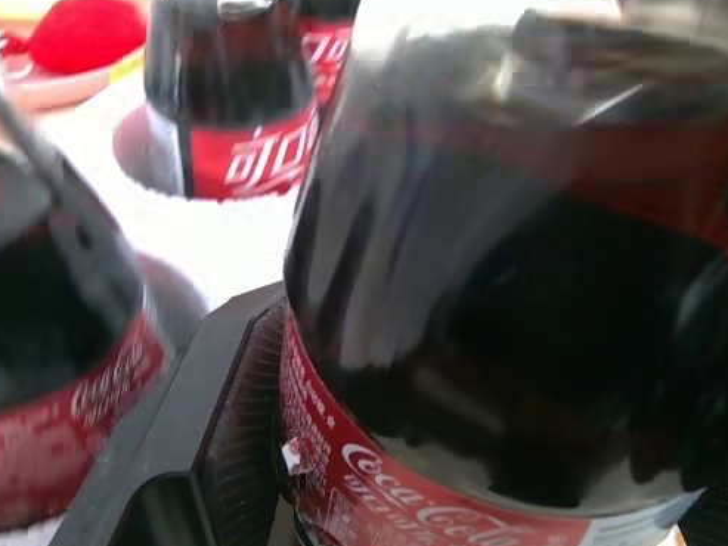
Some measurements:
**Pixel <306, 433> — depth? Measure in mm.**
Roughly 66 mm from the viewpoint.

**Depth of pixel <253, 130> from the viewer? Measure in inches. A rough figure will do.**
It's 7 in away.

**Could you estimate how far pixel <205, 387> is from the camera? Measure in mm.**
Close to 67 mm.

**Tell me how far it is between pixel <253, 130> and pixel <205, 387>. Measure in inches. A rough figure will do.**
Estimated: 5 in.

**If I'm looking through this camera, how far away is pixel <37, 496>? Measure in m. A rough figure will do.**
Roughly 0.11 m from the viewpoint.

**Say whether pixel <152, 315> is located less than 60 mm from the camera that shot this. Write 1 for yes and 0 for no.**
0

